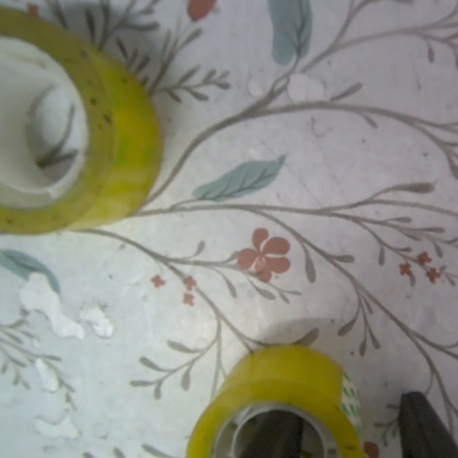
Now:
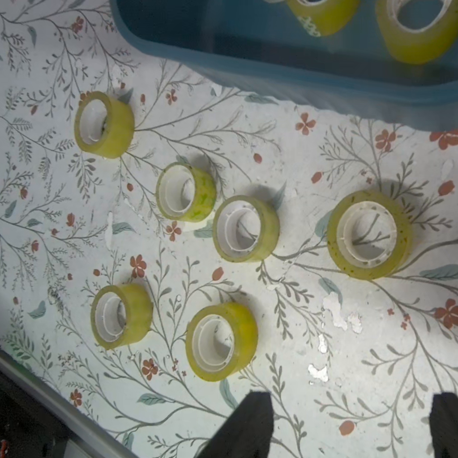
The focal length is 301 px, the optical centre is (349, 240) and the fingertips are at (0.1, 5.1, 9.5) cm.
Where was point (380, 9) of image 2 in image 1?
out of view
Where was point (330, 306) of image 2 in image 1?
[37, 303]
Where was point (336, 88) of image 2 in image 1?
out of view
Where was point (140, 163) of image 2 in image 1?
out of view
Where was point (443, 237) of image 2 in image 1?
[220, 112]
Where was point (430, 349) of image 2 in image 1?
[245, 327]
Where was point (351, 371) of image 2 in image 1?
[117, 407]
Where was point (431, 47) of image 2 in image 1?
out of view
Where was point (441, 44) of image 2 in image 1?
out of view
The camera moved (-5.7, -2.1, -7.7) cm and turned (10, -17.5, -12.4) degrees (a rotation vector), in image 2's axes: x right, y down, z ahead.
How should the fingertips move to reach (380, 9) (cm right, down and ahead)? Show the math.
In image 1: out of view, so can't triangulate
Estimated depth: about 17.1 cm
Right of the camera: about 1.8 cm
Down from the camera: about -12.2 cm
From the fingertips = (right, down, depth) - fingertips = (1.8, -12.2, 17.1) - (0.1, 5.1, 9.5) = (1.7, -17.3, 7.6) cm
Is that point where the fingertips would close? no
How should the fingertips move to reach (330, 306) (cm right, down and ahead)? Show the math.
In image 1: (37, 303)
Lens distortion: small
Corrected for the turn = (37, 303) rotated by (-10, 17.5, 12.4) degrees = (170, 292)
Disparity in x = 170 - 330 = -160 px
Pixels from centre = 170 - 349 = -179 px
Depth = (focal length * move right - pixels from centre * move ahead) / disparity = (301 * (-5.7) - (-179) * (-7.7)) / (-160) = (-1715.7 - 1378.3) / (-160) = -3094 / (-160) = 19.3 cm
Right of the camera: about -1.2 cm
Down from the camera: about 4.0 cm
From the fingertips = (right, down, depth) - fingertips = (-1.2, 4.0, 19.3) - (0.1, 5.1, 9.5) = (-1.3, -1.1, 9.8) cm
Is that point where the fingertips would close? no
